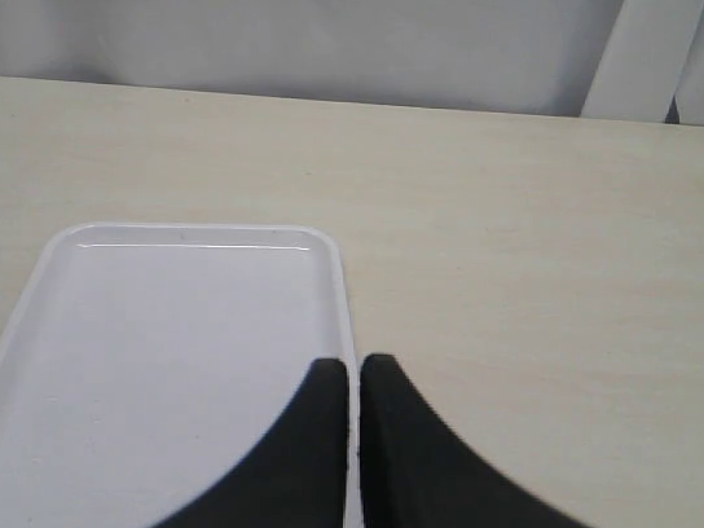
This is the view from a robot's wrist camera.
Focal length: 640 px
Question: Depth estimate for pixel column 39, row 64, please.
Answer: About 67.3 centimeters

Question: Find the depth of pixel column 53, row 269.
Answer: About 42.4 centimeters

Question: How far is pixel column 228, row 198 from pixel column 566, row 234?
Answer: About 27.6 centimeters

Question: Estimate the camera's range to pixel column 228, row 198.
Answer: About 51.9 centimeters

